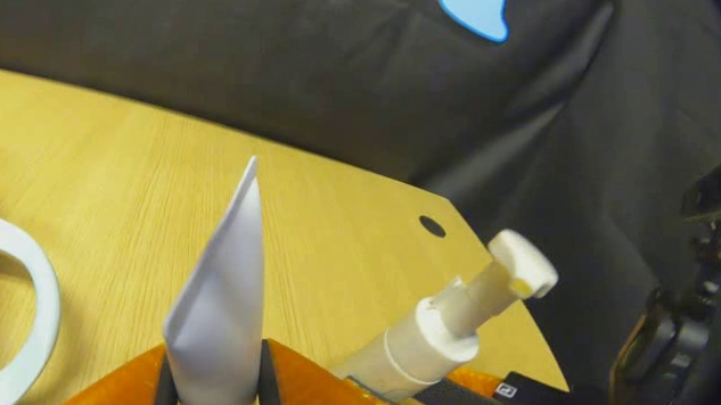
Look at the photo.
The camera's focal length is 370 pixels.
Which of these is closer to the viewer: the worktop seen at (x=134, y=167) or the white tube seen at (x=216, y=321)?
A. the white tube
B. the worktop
A.

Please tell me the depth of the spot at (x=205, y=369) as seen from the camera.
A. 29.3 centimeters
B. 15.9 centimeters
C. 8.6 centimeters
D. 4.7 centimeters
C.

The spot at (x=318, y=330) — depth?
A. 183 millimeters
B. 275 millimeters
B.

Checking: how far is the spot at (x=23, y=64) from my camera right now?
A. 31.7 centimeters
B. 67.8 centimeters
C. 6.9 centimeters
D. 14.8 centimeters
A.

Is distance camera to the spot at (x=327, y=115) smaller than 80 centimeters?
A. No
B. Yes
B.

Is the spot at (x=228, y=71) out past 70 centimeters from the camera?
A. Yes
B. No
B.

